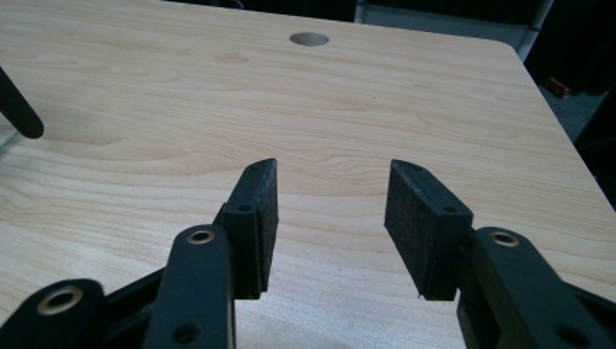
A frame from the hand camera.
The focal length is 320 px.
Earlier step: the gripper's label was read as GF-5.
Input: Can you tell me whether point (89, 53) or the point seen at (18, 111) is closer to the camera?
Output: the point seen at (18, 111)
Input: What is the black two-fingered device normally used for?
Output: It is a gripper, used for grasping and holding objects.
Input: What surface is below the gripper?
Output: It is a light tabletop with a wood-grain pattern.
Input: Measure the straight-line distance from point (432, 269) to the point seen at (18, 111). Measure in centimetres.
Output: 23 cm
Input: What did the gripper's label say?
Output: The gripper's label was read as GF-5.
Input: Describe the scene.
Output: A black two-fingered gripper is open above a light wood-grain tabletop, with nothing between its fingers. There is a round spot near the far edge of the table, and a dark rounded object pokes in at the left. The area beyond the table is mostly dark.
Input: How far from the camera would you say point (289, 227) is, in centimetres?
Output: 17 cm
